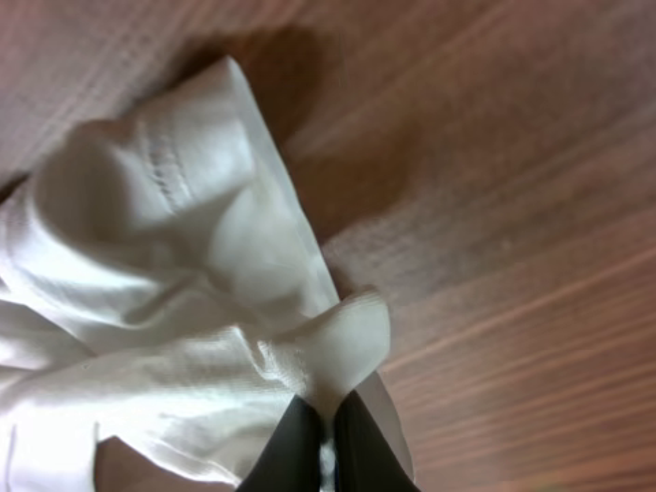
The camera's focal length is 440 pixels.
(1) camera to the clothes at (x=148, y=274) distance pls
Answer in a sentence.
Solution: Its depth is about 0.137 m.
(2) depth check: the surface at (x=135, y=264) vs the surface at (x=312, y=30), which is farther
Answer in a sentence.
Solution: The surface at (x=135, y=264) lies farther out.
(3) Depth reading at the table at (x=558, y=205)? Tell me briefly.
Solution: Approximately 0.132 m.
